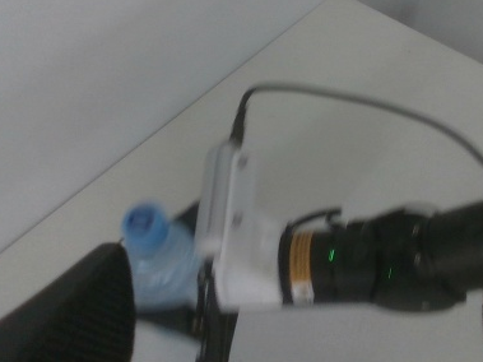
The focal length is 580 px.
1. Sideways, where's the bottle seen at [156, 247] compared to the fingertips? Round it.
left: 4 inches
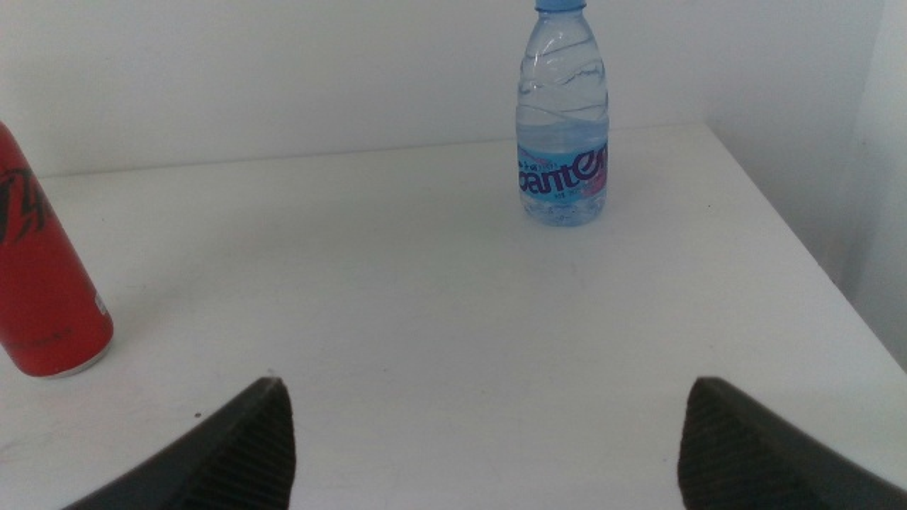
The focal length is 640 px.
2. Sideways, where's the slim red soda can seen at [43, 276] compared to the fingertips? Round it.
left: 9 inches
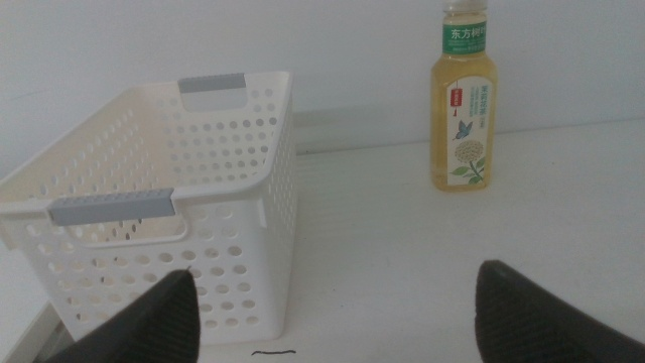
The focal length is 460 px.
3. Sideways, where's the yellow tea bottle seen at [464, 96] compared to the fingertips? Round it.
right: 5 inches
